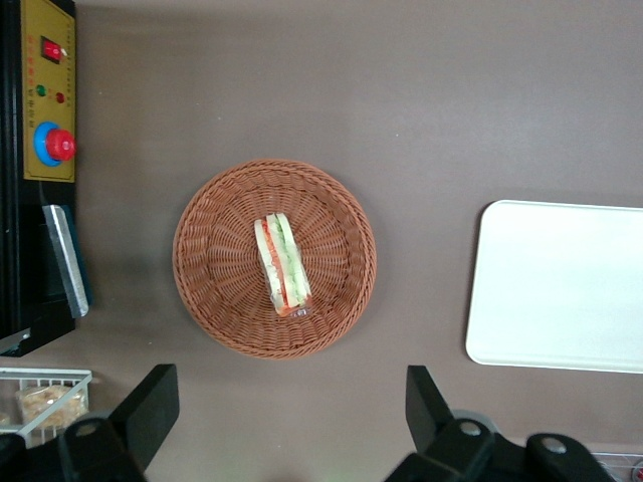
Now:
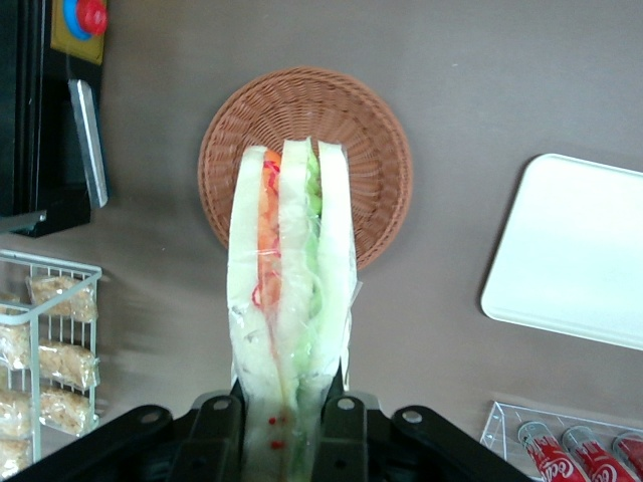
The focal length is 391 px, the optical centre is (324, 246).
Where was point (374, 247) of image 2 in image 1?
[351, 313]
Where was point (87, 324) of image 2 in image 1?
hidden
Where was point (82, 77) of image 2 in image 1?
[54, 202]
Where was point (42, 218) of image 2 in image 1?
[26, 336]
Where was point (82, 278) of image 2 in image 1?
[73, 384]
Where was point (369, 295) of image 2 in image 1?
[356, 359]
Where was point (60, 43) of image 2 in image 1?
[33, 173]
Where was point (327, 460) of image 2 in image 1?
on the gripper
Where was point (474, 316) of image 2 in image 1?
[463, 364]
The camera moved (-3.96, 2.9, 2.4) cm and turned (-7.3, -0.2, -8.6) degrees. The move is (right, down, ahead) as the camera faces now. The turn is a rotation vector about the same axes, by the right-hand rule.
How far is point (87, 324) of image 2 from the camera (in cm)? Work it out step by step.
Match in image 1: hidden, so can't triangulate
Depth ~ 67.5 cm
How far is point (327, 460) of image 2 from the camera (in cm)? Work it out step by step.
Match in image 1: it moves with the camera, so can't triangulate
Depth ~ 8.5 cm
